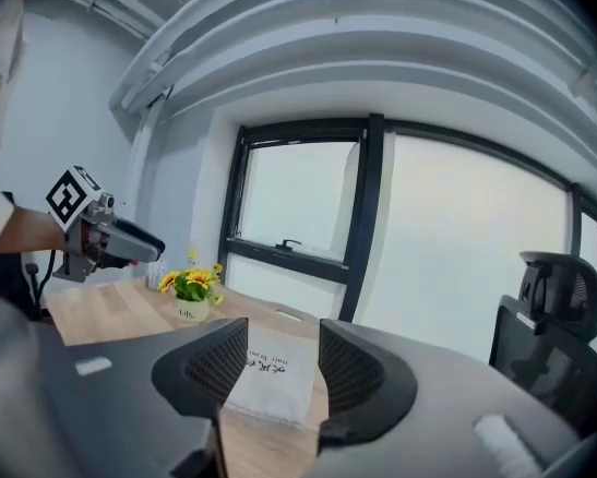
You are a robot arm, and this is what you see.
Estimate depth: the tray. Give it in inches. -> Not in frame
need distance the point at (x=349, y=255) to the point at (x=250, y=241)
Give it in inches. -> 26.3
Find the bag. Give the pixel, then the depth in inches. -> (x=277, y=382), 11.7 inches
How far from the camera would you say the point at (x=366, y=195) is (inches)? -> 30.7
